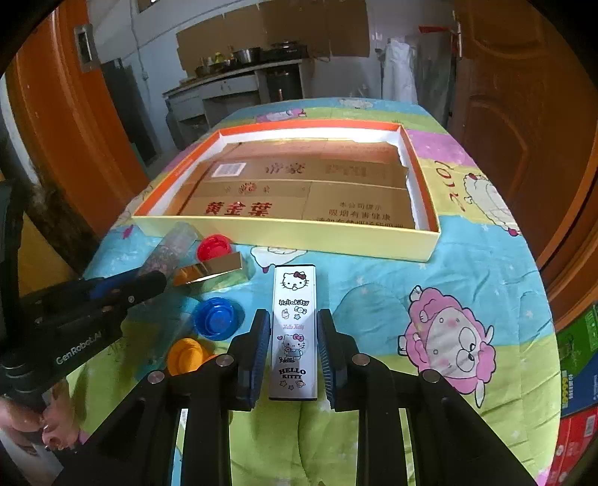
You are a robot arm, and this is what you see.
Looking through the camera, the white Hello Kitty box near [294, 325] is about 11.9 cm away.
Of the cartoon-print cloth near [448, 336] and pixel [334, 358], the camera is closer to pixel [334, 358].
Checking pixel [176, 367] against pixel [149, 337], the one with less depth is pixel [176, 367].
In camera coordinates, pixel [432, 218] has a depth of 15.4 cm.
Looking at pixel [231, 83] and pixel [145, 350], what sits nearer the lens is pixel [145, 350].
